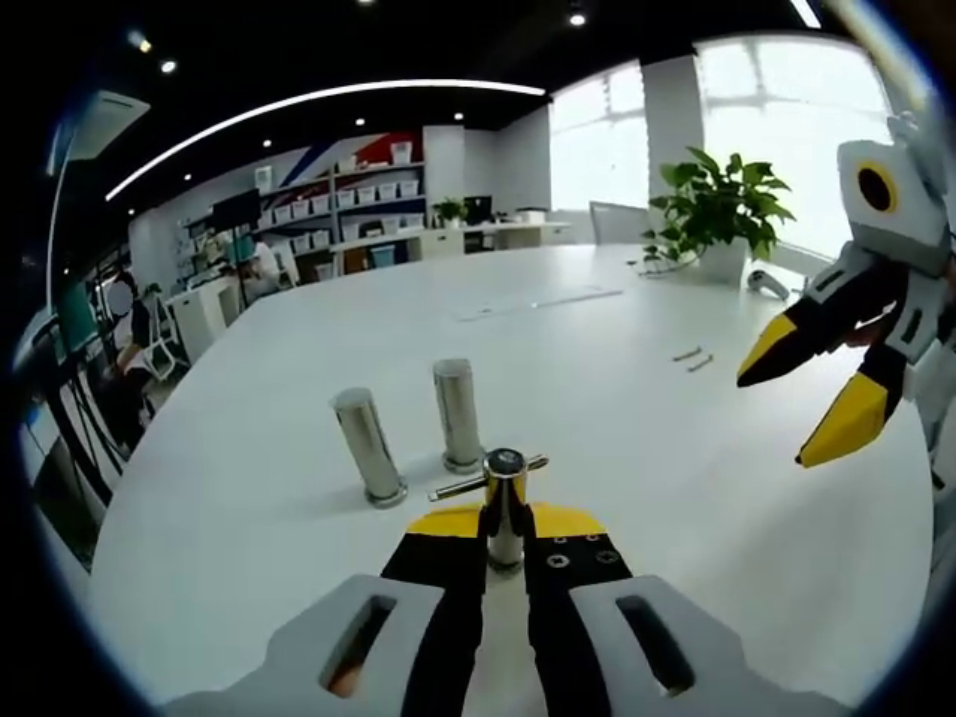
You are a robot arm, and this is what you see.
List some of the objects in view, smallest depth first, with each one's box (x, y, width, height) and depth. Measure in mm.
1. green potted plant: [642, 148, 153, 136]; 567 mm
2. gray office chair: [590, 202, 61, 43]; 1259 mm
3. green potted plant: [433, 197, 35, 32]; 2987 mm
4. white plastic bin: [291, 200, 20, 20]; 3734 mm
5. white plastic bin: [311, 194, 19, 21]; 3827 mm
6. white plastic bin: [336, 190, 20, 19]; 3936 mm
7. white plastic bin: [390, 142, 22, 22]; 4007 mm
8. white plastic bin: [357, 187, 19, 18]; 4055 mm
9. white plastic bin: [378, 182, 19, 18]; 4166 mm
10. white plastic bin: [399, 179, 21, 20]; 4303 mm
11. white plastic bin: [381, 217, 19, 18]; 4400 mm

